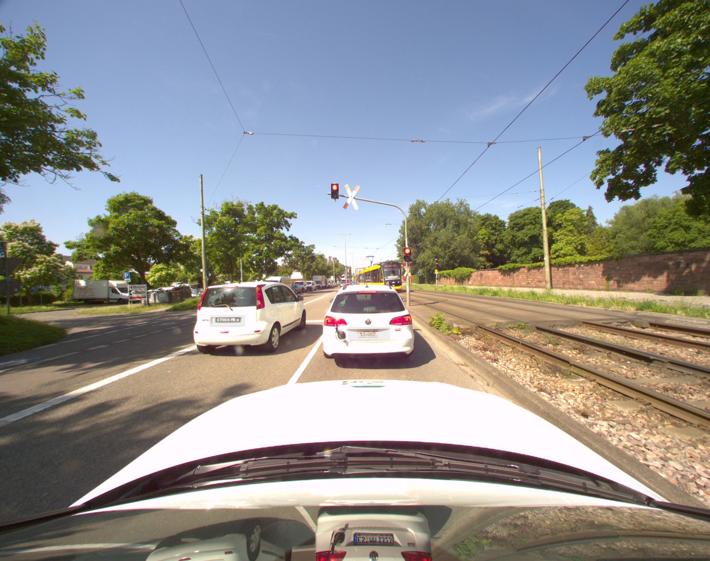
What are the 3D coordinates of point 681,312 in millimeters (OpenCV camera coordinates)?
(9050, 949, 7488)

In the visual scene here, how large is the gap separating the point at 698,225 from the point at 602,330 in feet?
212

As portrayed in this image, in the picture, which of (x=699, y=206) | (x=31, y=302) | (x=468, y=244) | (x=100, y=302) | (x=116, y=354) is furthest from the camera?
(x=468, y=244)

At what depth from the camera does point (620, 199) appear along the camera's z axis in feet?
42.8

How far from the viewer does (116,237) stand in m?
22.2

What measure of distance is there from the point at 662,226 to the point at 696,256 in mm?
57756

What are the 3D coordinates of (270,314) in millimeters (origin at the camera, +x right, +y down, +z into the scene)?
(-1932, 755, 5719)

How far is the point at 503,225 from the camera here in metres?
78.3

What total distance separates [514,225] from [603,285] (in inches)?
2789

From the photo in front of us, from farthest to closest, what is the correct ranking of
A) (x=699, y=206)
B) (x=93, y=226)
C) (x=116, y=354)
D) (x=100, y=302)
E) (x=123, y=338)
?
(x=100, y=302), (x=93, y=226), (x=699, y=206), (x=123, y=338), (x=116, y=354)

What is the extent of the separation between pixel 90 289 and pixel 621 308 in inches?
1973

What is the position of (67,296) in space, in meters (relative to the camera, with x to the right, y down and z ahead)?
(-42.01, 2.44, 38.20)

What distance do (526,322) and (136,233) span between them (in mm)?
26839

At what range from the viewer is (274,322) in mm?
5769

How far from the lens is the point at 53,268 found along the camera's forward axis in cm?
2847

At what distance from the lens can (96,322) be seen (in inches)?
553

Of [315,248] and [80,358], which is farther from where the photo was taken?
[315,248]

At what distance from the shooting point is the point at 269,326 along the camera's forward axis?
5574 millimetres

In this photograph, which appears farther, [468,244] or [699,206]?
[468,244]

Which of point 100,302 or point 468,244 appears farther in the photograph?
point 468,244

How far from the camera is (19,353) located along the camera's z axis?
24.0 feet

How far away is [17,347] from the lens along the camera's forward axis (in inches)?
301

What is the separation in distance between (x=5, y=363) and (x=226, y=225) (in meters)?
18.5
